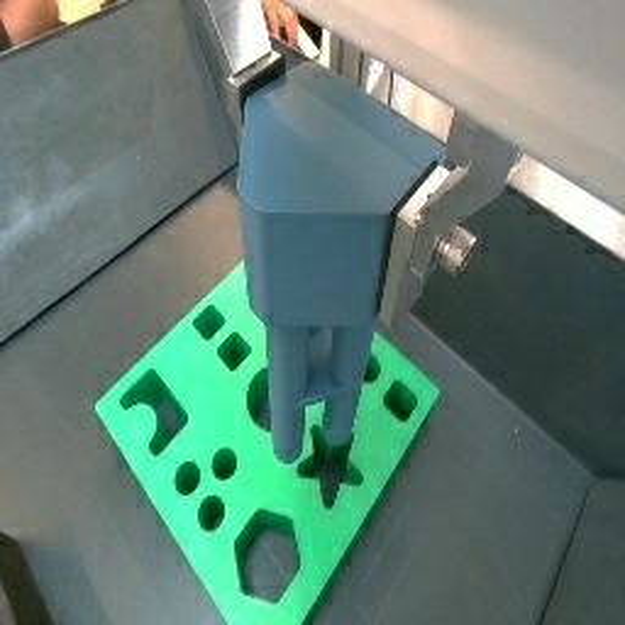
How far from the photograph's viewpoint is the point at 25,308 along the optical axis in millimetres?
445

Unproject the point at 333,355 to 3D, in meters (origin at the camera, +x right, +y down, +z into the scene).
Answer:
(0.013, 0.015, 0.179)

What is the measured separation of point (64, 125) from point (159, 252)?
15.9 centimetres

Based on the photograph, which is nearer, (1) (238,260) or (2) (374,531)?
(2) (374,531)

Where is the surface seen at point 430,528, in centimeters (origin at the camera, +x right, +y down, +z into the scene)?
(11.6, 15.0, 34.9)

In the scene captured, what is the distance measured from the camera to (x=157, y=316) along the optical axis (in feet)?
1.50

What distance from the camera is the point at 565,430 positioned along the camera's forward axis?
374 mm

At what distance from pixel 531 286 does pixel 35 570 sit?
1.563 ft

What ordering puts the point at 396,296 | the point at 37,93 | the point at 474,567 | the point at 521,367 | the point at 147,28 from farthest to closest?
the point at 147,28
the point at 37,93
the point at 521,367
the point at 474,567
the point at 396,296

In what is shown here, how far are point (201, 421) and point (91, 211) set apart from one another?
28.6 centimetres

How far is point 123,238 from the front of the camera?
19.80 inches

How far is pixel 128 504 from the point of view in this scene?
0.36 meters

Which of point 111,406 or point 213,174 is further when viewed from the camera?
point 213,174

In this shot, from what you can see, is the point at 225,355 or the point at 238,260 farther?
the point at 238,260

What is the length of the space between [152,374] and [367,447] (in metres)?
0.21

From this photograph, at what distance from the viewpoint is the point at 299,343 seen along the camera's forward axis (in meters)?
0.16

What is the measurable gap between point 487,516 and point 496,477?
0.108 ft

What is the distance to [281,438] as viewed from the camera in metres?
0.20

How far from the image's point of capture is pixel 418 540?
0.34 metres

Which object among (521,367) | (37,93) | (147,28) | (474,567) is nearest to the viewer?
(474,567)

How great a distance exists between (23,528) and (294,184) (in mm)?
381

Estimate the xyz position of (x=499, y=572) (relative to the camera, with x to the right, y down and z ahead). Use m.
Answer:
(0.171, 0.172, 0.333)

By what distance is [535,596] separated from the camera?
324 millimetres
